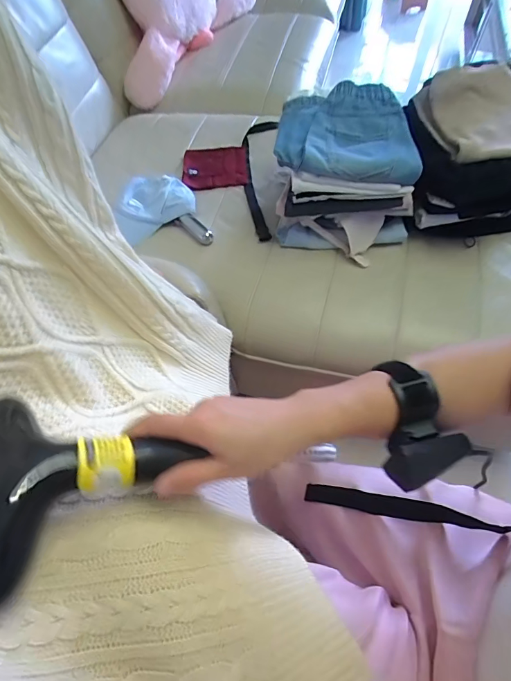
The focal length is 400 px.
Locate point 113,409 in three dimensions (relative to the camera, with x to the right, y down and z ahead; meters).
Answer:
(-0.144, 0.070, 0.411)

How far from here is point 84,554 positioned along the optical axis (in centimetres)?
28.3

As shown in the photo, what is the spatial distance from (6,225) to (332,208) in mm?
649

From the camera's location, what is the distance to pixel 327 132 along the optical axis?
2.636 feet

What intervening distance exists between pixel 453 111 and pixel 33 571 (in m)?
0.982

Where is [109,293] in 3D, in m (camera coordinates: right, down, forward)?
(-0.156, -0.050, 0.429)

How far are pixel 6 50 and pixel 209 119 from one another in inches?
37.69

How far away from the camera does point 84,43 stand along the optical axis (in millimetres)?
1236

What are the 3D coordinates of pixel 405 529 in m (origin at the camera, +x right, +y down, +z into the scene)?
(0.169, 0.212, 0.454)

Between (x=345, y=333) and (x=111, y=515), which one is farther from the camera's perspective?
(x=345, y=333)

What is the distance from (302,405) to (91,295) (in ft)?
0.820

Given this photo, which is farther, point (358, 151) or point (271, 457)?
point (358, 151)

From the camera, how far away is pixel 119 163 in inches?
49.64

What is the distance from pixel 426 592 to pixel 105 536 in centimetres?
30.4

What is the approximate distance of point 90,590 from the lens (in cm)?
27.1

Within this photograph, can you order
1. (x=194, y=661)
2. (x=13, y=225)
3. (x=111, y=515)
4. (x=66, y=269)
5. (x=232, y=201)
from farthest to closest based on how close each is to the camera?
(x=232, y=201)
(x=66, y=269)
(x=13, y=225)
(x=111, y=515)
(x=194, y=661)

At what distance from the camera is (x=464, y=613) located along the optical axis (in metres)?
0.341

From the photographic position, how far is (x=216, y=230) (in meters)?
0.983

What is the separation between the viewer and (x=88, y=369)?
40.7cm

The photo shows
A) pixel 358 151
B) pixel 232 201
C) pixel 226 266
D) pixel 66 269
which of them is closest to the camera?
pixel 66 269

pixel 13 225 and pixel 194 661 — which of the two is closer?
pixel 194 661

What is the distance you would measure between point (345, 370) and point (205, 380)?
401 mm

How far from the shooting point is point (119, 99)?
138.1cm
